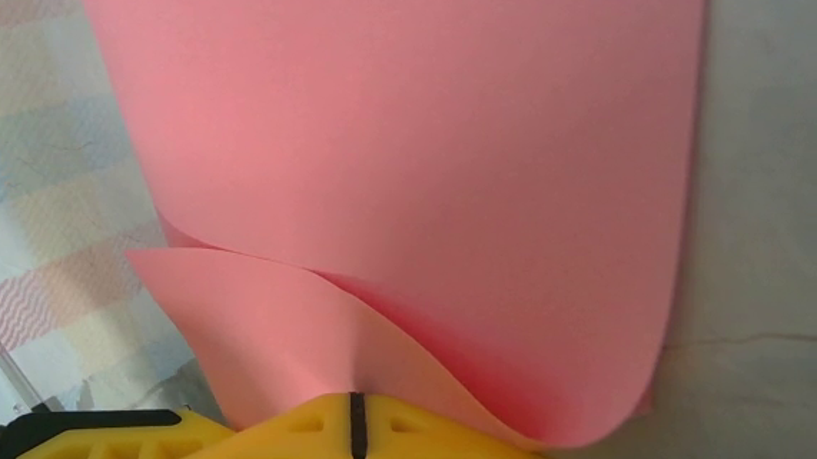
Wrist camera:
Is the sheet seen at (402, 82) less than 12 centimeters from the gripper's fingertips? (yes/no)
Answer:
Yes
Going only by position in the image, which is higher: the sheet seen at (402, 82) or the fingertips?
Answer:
The sheet seen at (402, 82)
